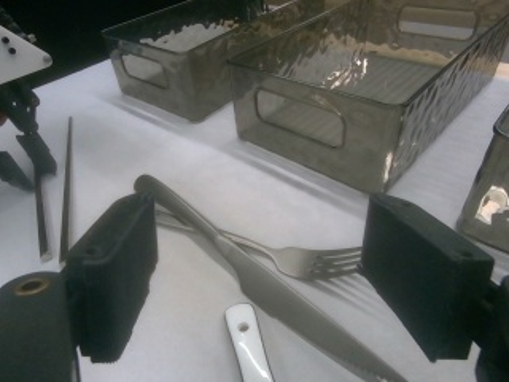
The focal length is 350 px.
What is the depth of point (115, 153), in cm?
34.6
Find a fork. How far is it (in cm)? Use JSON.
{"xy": [298, 258], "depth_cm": 22.5}
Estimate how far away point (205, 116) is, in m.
0.379
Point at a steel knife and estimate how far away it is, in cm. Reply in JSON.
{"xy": [242, 269], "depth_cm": 22.4}
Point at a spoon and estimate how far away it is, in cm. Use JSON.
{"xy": [247, 335], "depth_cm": 18.4}
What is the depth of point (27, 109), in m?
0.299
